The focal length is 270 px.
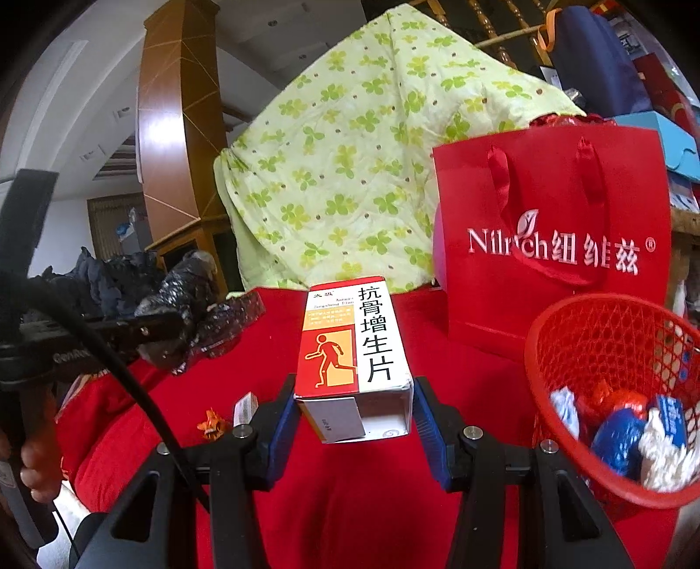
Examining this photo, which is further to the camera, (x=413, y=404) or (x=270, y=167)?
(x=270, y=167)

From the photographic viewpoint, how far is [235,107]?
266.8 centimetres

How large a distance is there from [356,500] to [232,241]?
1.260 metres

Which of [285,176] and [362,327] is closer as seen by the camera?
[362,327]

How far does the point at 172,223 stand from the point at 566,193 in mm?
1391

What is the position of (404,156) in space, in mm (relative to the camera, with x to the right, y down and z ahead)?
(192, -588, 914)

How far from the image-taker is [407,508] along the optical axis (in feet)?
0.646

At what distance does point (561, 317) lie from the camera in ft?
0.663

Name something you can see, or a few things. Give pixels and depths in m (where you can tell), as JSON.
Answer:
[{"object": "cardboard medicine box", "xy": [355, 350], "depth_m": 0.114}, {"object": "red basket", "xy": [613, 342]}]

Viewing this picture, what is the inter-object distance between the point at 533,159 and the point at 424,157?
0.592 meters

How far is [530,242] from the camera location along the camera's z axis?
288mm

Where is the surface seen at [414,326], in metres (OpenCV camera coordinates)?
(0.124, 0.037, 0.546)

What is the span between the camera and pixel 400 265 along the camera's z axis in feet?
3.072

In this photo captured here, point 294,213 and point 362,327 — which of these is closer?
point 362,327

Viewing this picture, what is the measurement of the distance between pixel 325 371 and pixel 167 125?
1.478m

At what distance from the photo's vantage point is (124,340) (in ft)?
0.321

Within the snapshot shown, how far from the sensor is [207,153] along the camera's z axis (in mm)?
1026

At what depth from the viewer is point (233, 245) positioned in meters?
1.201
